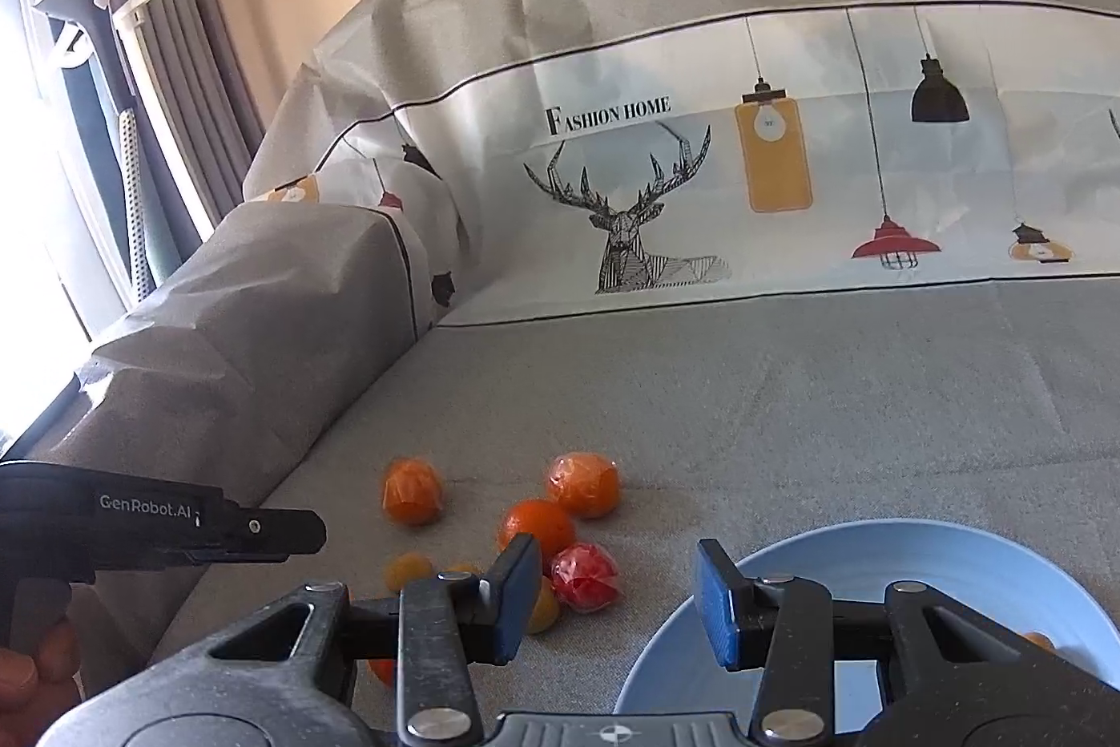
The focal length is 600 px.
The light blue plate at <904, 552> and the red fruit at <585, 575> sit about 139mm from each other.
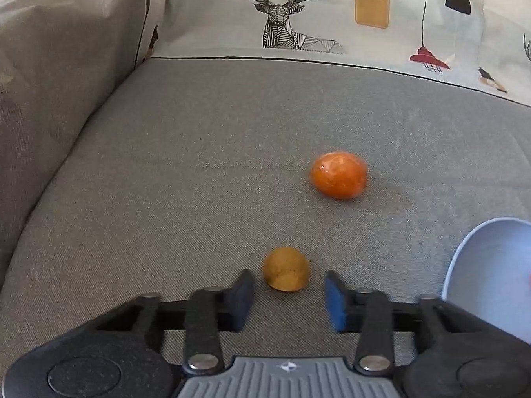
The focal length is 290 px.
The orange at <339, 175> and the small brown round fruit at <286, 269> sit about 79mm from each other.
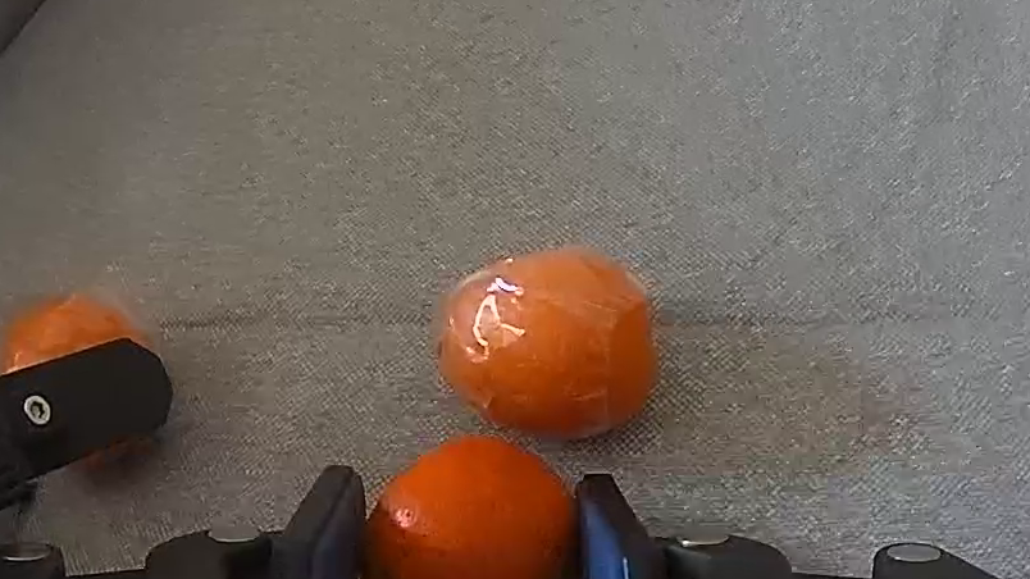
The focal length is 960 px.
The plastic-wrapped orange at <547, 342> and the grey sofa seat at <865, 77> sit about 112mm from each other.
